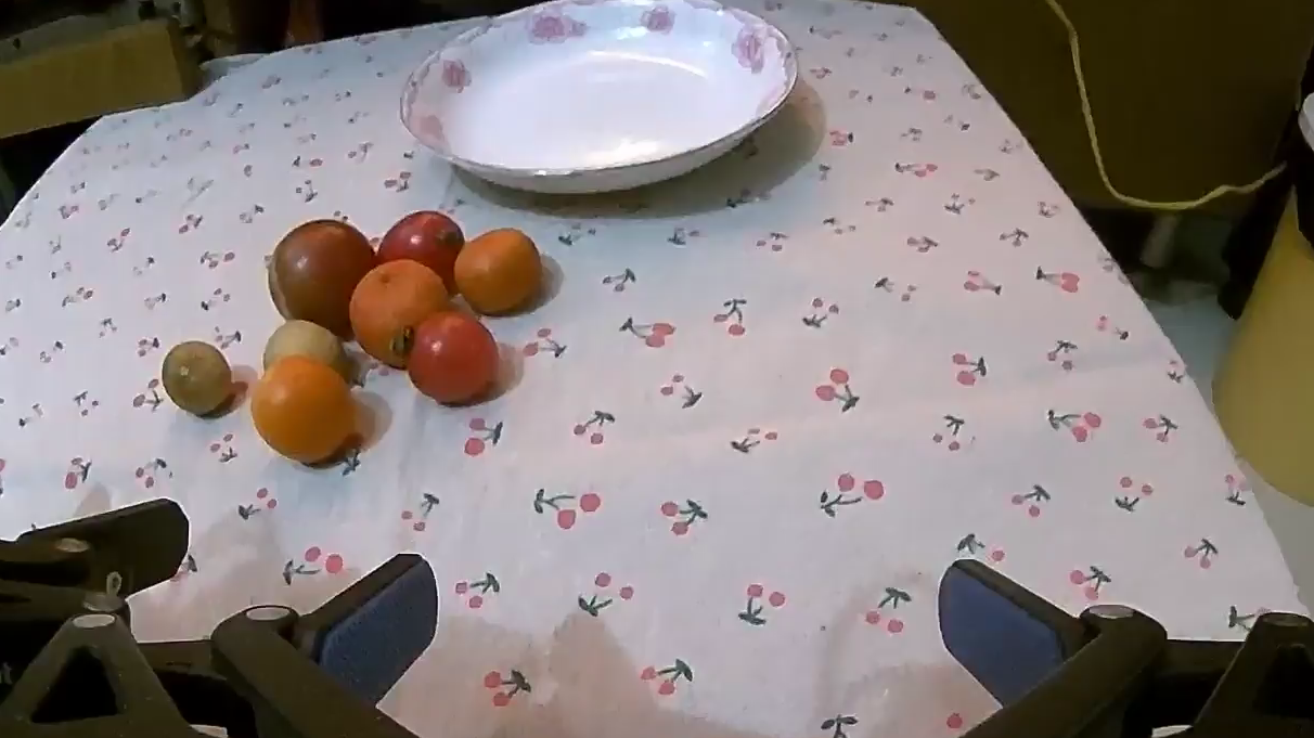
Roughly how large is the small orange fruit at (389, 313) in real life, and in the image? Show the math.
Actual size ≈ 3.5 cm
Endpoints: (365, 349), (423, 265)
Apparent size = √((423 − 365)² + (349 − 265)²) = 102 px
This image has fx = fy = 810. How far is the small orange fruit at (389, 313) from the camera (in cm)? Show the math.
Distance from the camera = focal length × actual size / apparent size = 810 × 3.5 / 102 = 27.8 cm
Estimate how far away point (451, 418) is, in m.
0.252
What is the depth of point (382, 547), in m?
0.218
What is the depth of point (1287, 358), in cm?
51.7
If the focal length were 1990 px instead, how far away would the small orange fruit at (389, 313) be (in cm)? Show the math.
Distance from the camera = focal length × actual size / apparent size = 1990 × 3.5 / 102 = 68.3 cm
